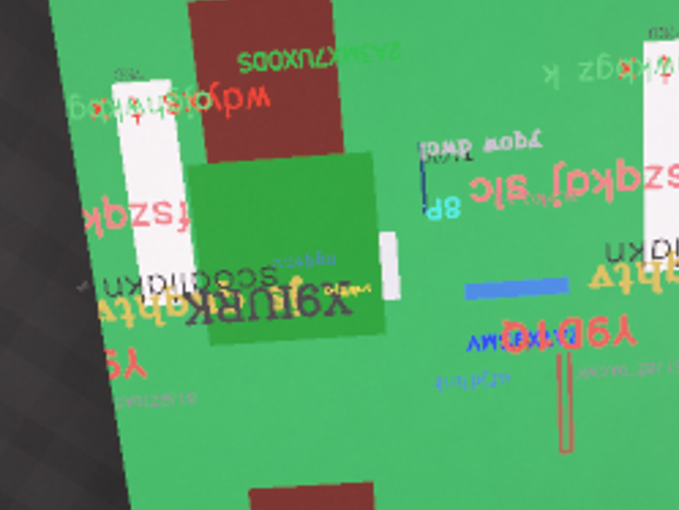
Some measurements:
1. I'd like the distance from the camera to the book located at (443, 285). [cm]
20.9 centimetres
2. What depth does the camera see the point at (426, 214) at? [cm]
20.5 centimetres
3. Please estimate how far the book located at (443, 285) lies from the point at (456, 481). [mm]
49 millimetres
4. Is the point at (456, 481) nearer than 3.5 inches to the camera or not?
no
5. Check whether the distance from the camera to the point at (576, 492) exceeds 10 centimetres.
yes
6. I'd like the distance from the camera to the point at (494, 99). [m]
0.198 metres
